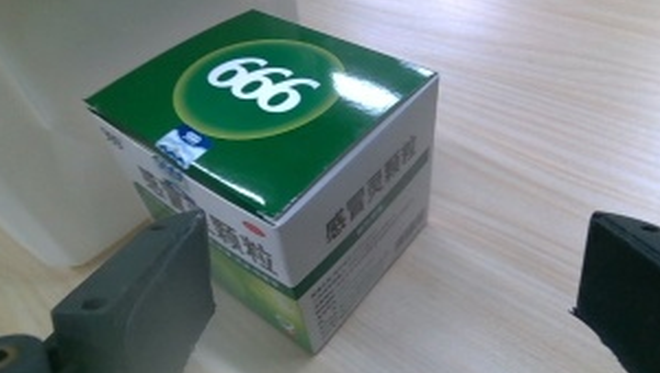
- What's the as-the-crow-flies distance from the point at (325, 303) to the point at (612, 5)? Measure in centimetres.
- Roughly 29.9 centimeters
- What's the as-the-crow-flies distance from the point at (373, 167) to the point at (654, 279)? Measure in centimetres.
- Roughly 7.8 centimeters
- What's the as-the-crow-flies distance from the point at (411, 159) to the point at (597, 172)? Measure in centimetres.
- Roughly 11.2 centimeters
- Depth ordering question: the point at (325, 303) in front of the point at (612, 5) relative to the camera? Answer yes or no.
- Yes
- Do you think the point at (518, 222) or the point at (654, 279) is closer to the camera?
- The point at (654, 279)
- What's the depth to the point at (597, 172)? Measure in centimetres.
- Roughly 21.5 centimeters
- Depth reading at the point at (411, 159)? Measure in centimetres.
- Roughly 15.9 centimeters
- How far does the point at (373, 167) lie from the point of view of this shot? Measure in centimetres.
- Roughly 13.8 centimeters
